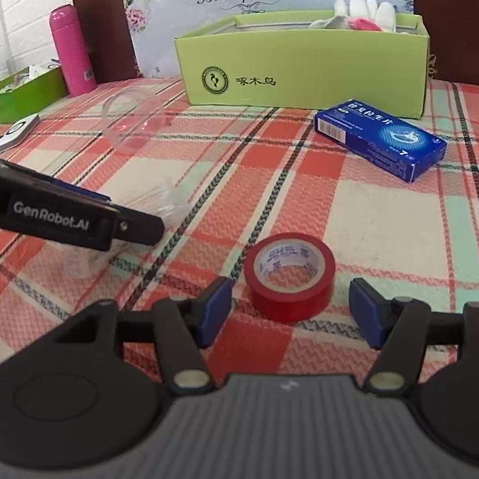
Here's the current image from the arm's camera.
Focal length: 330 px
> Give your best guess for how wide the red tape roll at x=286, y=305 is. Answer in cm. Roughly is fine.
4 cm.
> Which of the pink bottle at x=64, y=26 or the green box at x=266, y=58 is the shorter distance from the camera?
The green box.
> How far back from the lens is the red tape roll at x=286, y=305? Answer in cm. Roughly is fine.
15 cm.
